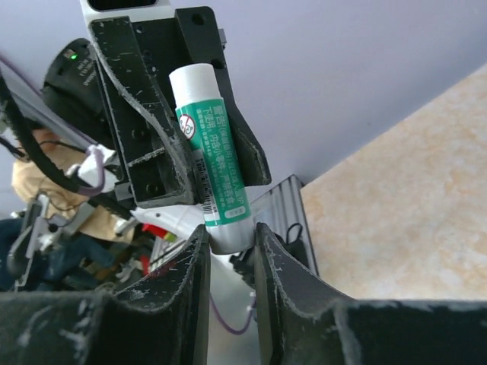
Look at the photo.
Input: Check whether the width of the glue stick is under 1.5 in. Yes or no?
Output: Yes.
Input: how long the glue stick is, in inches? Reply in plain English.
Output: From one end to the other, the glue stick is roughly 2.9 in.
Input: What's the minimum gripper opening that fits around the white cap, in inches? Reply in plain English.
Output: For the white cap, the width is 0.7 in.
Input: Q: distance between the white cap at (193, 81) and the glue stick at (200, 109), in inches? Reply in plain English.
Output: The distance separating the white cap at (193, 81) and the glue stick at (200, 109) is roughly 0.4 in.
